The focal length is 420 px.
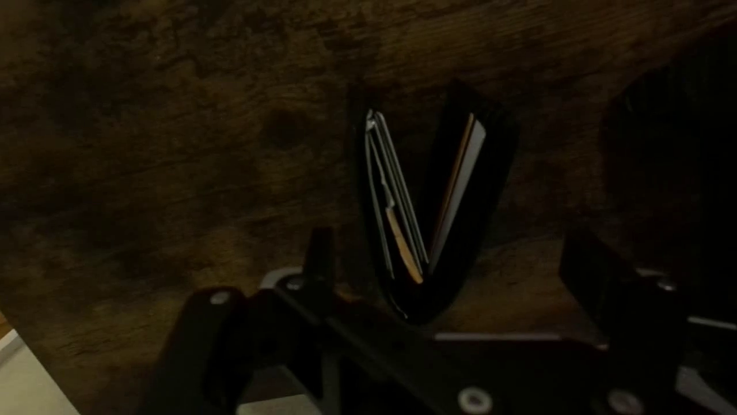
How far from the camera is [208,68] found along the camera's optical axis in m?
0.256

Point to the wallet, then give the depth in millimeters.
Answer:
[475,214], 194 millimeters

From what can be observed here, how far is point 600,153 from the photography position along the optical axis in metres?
0.263

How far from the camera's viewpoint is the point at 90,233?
12.22 inches

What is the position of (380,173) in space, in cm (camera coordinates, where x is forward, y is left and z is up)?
(19.1, -0.4, 1.6)

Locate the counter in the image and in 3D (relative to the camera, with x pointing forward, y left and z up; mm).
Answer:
(144,143), at (279, 150, 43)

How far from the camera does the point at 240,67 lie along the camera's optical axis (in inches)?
10.03

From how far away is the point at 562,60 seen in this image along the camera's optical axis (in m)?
0.242

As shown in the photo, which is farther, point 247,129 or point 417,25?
point 247,129

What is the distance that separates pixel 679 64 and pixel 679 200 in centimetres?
10.0

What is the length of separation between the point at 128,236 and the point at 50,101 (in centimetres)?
10.1

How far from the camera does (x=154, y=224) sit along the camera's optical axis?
0.304 meters

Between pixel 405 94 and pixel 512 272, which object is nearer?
pixel 405 94

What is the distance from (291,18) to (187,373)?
213mm

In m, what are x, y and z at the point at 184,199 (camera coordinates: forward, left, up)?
(0.294, 0.130, 0.007)

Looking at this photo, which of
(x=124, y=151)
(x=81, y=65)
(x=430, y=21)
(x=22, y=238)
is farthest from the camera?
(x=22, y=238)

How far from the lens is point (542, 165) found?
26.8 cm

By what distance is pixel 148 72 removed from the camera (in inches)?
10.21

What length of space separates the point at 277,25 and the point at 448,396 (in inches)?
9.08
